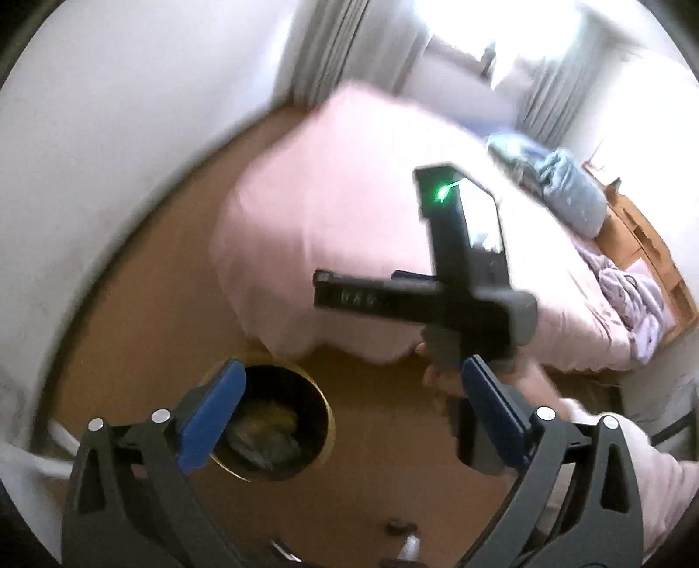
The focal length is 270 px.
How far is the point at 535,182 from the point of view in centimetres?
145.8

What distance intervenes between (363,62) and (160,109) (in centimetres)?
207.4

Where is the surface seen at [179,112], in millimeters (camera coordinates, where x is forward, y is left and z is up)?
(779, 687, 711)

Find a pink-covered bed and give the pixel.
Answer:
(350, 210)

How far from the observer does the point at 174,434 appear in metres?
0.061

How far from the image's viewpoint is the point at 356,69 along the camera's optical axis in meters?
1.939

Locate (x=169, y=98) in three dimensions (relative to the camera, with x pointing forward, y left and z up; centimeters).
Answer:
(66.1, 66.8, 70.5)

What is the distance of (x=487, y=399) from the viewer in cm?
8.5

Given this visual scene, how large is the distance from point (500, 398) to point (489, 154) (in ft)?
6.710

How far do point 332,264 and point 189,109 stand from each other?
3.446 ft

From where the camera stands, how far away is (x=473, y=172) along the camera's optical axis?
1.087 meters

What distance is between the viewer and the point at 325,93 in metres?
2.128

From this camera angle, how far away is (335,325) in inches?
20.67

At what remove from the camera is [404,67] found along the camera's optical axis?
1880mm

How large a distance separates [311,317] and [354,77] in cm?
252.8
